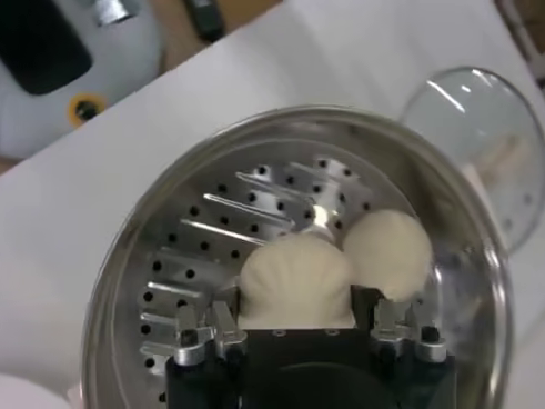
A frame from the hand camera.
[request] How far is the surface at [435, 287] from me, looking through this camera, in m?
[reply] 0.33m
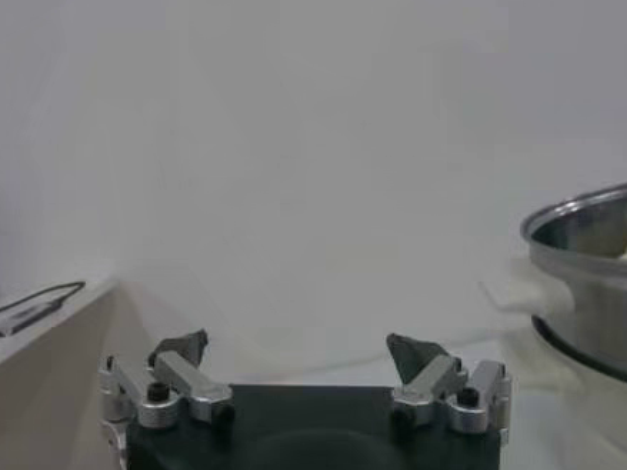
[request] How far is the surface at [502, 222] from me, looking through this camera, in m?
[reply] 0.66m
